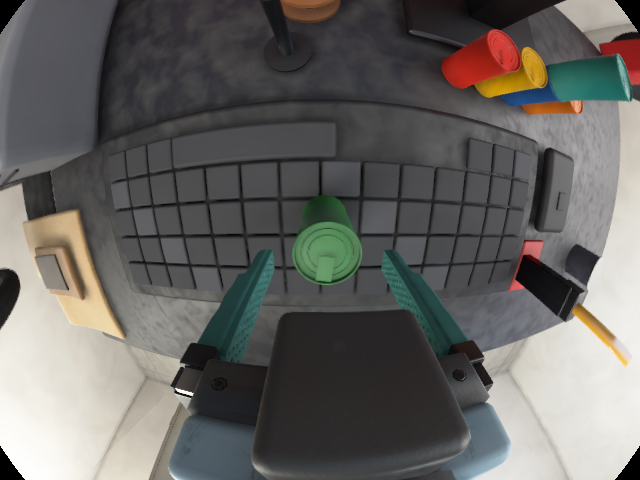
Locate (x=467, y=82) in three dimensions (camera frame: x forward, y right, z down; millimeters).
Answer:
(226, 212, -226)

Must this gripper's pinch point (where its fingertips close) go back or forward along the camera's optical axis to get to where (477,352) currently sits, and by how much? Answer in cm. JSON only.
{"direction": "back", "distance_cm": 10.3}

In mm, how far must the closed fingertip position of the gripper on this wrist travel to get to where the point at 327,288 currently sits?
187

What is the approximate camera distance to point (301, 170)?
0.925 ft

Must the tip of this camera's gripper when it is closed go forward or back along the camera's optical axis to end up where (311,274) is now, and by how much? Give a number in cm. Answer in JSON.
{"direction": "forward", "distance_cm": 3.0}

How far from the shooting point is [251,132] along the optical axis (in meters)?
0.258

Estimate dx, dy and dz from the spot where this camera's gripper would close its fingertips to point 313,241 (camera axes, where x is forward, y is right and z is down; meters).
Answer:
(0.018, -0.012, -0.014)

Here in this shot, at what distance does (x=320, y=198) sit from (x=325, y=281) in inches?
4.44

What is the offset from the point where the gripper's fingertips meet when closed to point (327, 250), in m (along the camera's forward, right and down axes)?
(0.022, 0.000, -0.006)

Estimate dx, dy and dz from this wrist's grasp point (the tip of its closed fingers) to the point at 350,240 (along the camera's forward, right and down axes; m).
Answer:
(0.019, 0.019, -0.014)

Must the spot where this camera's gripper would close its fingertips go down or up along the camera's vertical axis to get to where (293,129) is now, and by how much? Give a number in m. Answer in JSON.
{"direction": "up", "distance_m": 0.151}

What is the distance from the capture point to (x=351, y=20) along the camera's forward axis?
0.735 ft

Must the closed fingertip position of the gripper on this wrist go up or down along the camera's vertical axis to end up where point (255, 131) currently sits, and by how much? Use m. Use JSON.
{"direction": "up", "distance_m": 0.151}

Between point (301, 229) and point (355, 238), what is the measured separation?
0.046 metres

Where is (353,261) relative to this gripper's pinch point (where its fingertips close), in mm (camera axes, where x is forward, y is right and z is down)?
(26, 22, 3)

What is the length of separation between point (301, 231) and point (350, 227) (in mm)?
42

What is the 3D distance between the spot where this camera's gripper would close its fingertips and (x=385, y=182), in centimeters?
17.0

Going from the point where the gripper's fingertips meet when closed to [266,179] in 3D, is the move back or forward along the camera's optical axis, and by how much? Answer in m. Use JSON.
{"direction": "forward", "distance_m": 0.118}

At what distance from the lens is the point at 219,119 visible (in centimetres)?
26.1
